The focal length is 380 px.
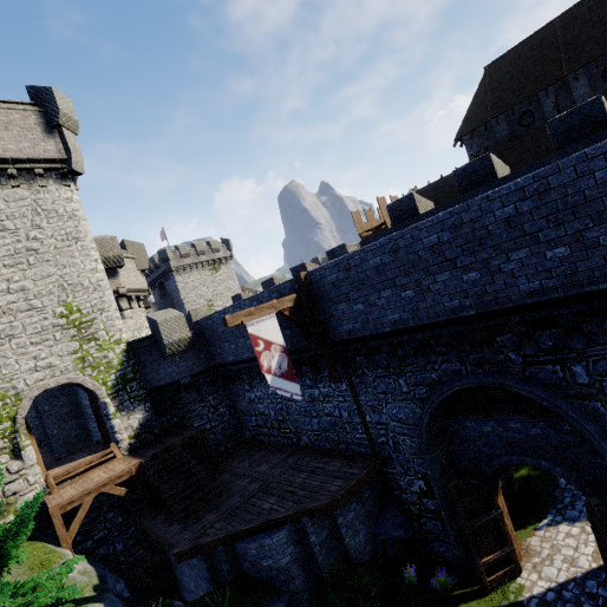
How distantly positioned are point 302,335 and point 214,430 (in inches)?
401

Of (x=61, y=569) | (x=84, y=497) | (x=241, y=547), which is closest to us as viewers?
(x=61, y=569)

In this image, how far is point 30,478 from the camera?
15.8 metres

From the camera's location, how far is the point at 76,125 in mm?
19809

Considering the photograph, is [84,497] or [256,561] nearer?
[256,561]

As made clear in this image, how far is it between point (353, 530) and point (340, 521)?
677mm

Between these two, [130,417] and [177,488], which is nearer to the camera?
[177,488]

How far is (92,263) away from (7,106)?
25.4 ft

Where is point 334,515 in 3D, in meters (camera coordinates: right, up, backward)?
(1.03, -6.78, -12.07)

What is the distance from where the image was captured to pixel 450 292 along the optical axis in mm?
9313

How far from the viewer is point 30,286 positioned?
1735 cm

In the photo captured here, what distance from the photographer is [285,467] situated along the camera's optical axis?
15.2 metres

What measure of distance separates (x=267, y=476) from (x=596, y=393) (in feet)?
38.0

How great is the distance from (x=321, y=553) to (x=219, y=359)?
34.3 ft

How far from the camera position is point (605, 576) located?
33.5ft

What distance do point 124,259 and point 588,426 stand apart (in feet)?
82.9

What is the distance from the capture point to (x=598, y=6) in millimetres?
27128

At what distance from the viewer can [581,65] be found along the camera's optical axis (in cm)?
2671

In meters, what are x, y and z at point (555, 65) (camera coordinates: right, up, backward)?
(19.87, 18.68, -28.53)

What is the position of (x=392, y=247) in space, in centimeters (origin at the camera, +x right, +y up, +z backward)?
(247, 153, -1024)

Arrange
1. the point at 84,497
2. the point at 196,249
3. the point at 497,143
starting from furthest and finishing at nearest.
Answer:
the point at 196,249
the point at 497,143
the point at 84,497

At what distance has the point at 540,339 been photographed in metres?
8.48
